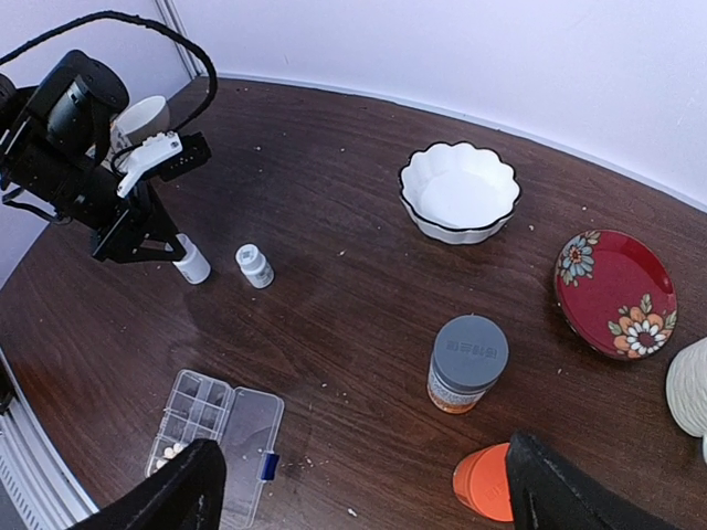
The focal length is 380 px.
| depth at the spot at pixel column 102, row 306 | 43.4 centimetres. |
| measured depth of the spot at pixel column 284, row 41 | 60.5 centimetres. |
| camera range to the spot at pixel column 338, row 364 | 35.6 centimetres. |
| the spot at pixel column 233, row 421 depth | 33.1 centimetres. |
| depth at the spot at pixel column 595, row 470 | 26.0 centimetres. |
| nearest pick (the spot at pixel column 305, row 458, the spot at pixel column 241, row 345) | The spot at pixel column 305, row 458. |
